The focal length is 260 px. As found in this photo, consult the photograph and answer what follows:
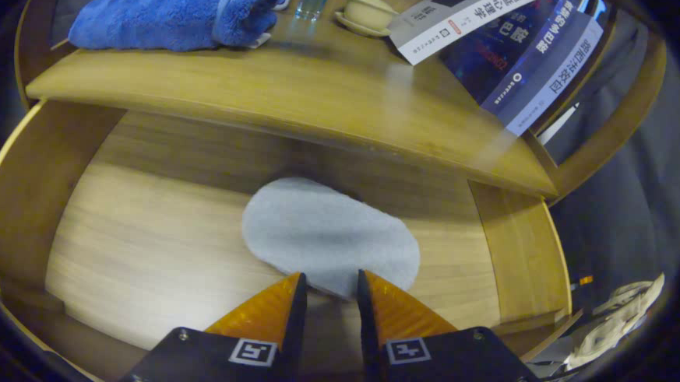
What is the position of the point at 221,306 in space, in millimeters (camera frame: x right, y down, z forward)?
(-89, 101, 160)

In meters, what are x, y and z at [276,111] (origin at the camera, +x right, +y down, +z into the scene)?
(-0.035, -0.050, 0.130)

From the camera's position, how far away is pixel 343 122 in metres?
0.145

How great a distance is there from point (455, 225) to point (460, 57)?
0.298 metres

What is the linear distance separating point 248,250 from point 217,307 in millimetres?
61

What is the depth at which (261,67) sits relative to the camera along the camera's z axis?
0.153 meters

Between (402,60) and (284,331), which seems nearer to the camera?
(284,331)

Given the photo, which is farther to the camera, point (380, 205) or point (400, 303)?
point (380, 205)

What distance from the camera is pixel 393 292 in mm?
120

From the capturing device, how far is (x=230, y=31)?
0.404 feet

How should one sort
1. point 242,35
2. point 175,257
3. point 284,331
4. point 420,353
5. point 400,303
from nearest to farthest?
point 420,353, point 284,331, point 400,303, point 242,35, point 175,257

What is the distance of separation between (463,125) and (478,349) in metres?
0.214

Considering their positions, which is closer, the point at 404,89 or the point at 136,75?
the point at 136,75

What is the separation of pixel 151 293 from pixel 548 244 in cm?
38.5

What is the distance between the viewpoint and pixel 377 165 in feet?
0.978

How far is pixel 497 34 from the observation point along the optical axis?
0.238 metres

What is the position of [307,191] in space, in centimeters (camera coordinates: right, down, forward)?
(-2.8, 0.0, 21.4)

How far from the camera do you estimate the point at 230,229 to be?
0.197 m

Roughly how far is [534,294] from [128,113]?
53.6cm

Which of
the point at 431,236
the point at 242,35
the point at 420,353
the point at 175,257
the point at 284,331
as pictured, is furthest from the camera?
the point at 431,236

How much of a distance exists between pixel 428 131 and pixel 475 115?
11.9cm

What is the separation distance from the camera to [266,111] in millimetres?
127

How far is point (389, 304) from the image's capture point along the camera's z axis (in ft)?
0.354
